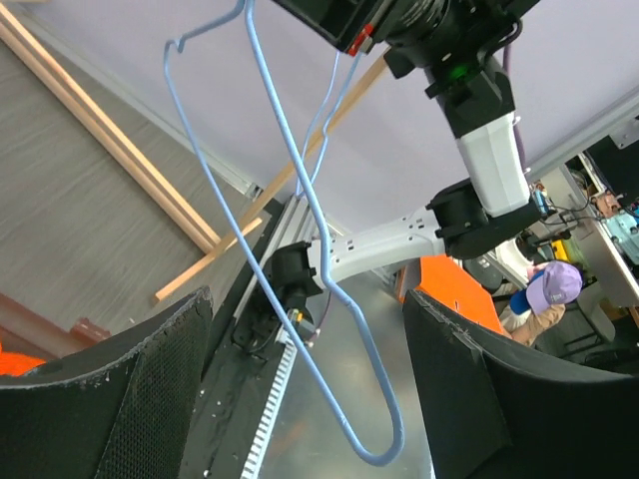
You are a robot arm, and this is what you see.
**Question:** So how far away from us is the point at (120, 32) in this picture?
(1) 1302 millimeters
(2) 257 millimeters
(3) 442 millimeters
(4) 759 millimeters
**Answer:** (4)

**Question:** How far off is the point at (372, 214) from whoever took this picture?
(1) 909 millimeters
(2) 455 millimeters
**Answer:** (1)

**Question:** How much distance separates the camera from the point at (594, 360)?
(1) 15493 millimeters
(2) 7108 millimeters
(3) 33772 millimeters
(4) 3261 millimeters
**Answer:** (4)

